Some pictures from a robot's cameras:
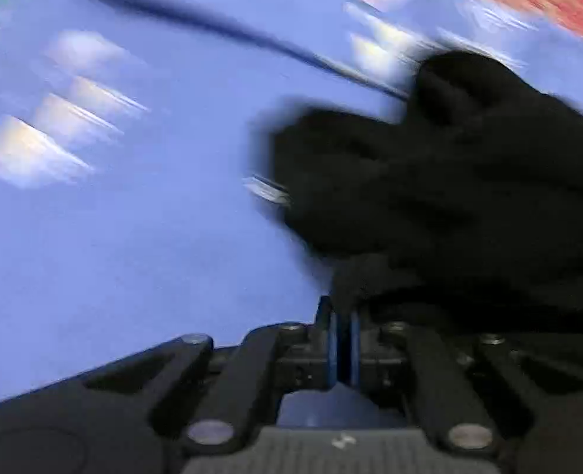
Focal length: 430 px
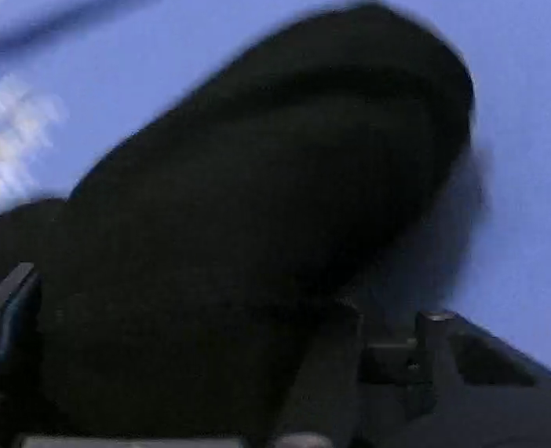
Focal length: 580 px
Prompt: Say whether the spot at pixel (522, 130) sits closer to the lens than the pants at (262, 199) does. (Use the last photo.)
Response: No

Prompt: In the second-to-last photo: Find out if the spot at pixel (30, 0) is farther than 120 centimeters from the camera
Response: No

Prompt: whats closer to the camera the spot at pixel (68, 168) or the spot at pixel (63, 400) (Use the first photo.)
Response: Going with the spot at pixel (63, 400).

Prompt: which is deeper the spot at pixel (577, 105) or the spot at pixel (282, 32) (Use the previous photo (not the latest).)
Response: The spot at pixel (282, 32) is more distant.

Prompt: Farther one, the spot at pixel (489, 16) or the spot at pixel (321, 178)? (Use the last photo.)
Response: The spot at pixel (489, 16) is further away.

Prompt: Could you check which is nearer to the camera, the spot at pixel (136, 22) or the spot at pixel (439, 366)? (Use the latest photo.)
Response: the spot at pixel (439, 366)

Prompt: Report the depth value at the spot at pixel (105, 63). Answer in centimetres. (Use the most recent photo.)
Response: Depth: 51 centimeters.

